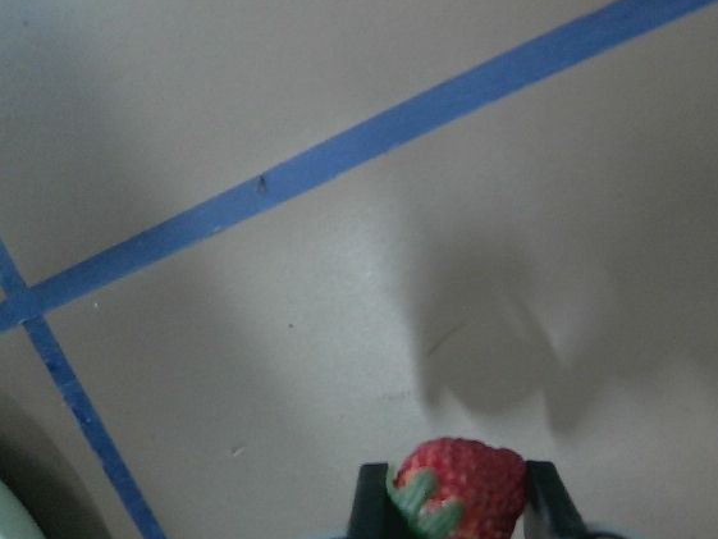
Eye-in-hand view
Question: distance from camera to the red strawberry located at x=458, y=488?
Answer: 13.0 cm

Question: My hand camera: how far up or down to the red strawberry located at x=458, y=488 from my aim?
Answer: 1.6 cm up

